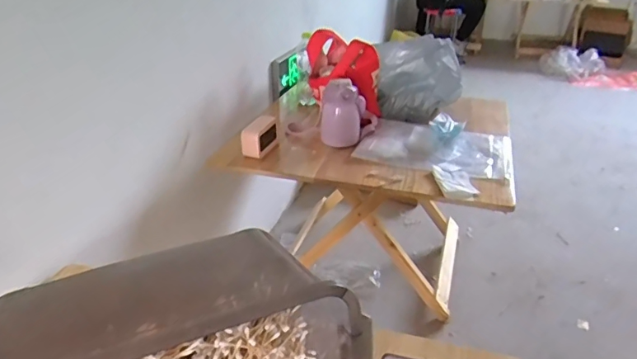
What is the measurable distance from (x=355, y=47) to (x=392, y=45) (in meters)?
0.155

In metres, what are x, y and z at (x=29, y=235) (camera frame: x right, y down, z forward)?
(-0.636, 0.124, 1.128)

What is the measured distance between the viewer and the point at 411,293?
1636 millimetres

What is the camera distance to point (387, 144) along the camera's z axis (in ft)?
4.569

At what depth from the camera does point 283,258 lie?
552mm

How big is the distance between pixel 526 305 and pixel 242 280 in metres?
1.402

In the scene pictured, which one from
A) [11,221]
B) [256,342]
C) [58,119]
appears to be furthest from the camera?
[58,119]

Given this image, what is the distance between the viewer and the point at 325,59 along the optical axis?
155.3cm

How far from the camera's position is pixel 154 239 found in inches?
52.86

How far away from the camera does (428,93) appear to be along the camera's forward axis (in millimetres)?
1611

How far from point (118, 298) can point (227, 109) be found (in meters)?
1.022

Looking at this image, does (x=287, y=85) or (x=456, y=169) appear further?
(x=287, y=85)

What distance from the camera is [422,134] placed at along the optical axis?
1.451 metres

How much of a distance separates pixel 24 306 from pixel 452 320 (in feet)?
4.291

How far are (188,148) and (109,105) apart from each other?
0.729 feet

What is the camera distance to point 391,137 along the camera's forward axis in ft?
4.684

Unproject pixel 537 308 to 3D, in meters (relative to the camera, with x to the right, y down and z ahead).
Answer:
(0.763, 0.447, 1.685)

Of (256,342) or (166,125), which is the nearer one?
(256,342)

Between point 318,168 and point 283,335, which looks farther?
point 318,168

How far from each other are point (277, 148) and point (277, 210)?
66.4cm

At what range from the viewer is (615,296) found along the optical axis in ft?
5.637

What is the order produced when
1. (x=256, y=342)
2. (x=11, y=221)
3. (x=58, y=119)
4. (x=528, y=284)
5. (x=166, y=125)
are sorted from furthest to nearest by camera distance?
(x=528, y=284) → (x=166, y=125) → (x=58, y=119) → (x=11, y=221) → (x=256, y=342)

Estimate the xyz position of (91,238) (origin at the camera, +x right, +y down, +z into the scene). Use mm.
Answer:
(-540, 143, 1216)
